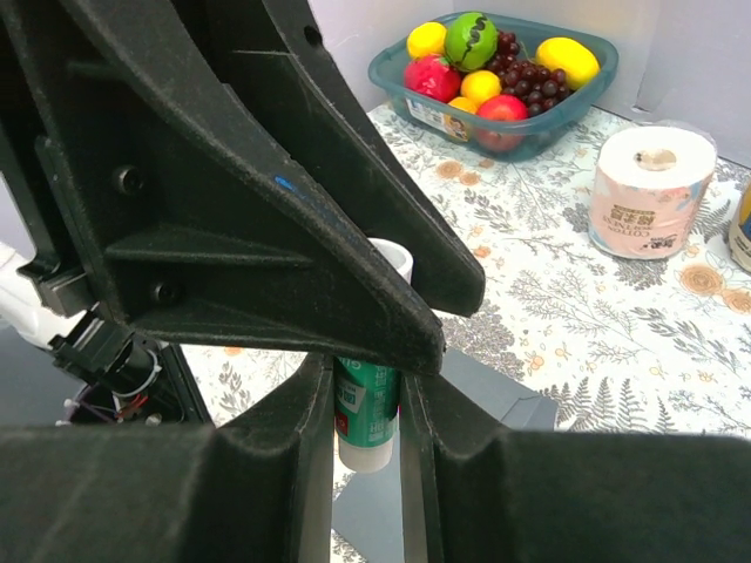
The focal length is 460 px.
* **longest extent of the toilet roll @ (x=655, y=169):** 14.3 cm
